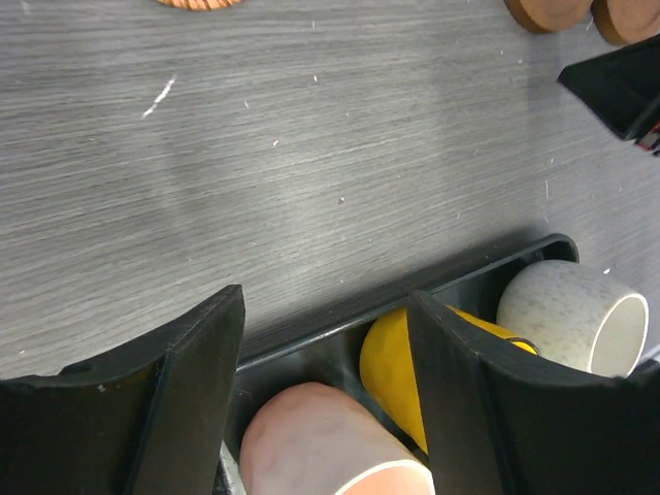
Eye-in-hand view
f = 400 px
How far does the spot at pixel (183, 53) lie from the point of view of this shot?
Approx. 18.9 centimeters.
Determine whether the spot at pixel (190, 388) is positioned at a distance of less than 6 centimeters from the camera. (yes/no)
No.
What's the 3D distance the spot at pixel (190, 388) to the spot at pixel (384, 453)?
Approx. 13.7 centimeters.
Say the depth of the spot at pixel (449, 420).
Approx. 9.8 centimeters.
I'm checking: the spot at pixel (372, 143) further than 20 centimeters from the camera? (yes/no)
Yes.
